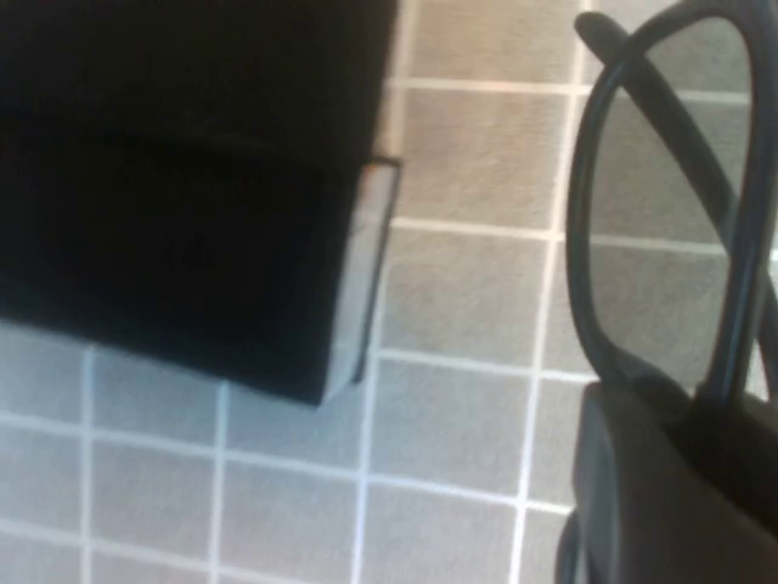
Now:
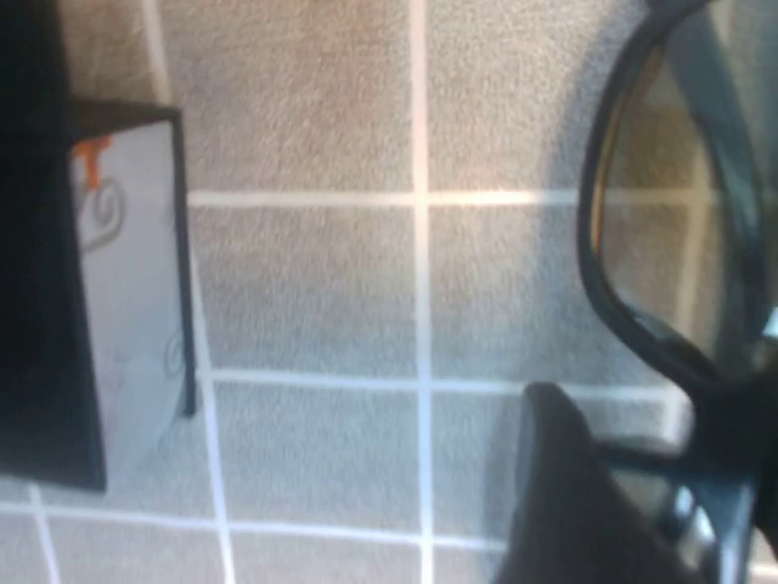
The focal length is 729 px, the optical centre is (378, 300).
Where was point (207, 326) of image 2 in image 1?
[383, 314]
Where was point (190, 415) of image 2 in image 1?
[356, 383]
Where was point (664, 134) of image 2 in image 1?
[724, 209]
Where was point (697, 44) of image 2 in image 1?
[748, 155]
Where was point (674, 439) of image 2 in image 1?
hidden
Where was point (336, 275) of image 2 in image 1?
[485, 285]
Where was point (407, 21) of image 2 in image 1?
[562, 121]
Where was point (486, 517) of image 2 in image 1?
[570, 486]
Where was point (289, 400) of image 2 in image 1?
[433, 377]
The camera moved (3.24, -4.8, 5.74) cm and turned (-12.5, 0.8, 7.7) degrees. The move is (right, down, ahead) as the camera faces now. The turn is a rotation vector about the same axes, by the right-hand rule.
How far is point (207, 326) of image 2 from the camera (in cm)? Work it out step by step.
Match in image 1: (383, 314)
Lens distortion: small
With the camera's turn undone = (383, 314) rotated by (12.5, -0.8, -7.7) degrees = (364, 153)
Shift in y = 153 - 326 = -173 px
Pixels from centre = 153 - 300 = -147 px
Depth = (focal length * move down - pixels from centre * move ahead) / shift = (729 * (-4.8) - (-147) * 5.74) / (-173) = (-3499.2 - (-843.78)) / (-173) = -2655.42 / (-173) = 15.3 cm
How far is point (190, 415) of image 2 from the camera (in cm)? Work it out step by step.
Match in image 1: (356, 383)
Lens distortion: small
With the camera's turn undone = (356, 383) rotated by (12.5, -0.8, -7.7) degrees = (346, 227)
Shift in y = 227 - 415 = -188 px
Pixels from centre = 227 - 300 = -73 px
Depth = (focal length * move down - pixels from centre * move ahead) / shift = (729 * (-4.8) - (-73) * 5.74) / (-188) = (-3499.2 - (-419.02)) / (-188) = -3080.18 / (-188) = 16.4 cm
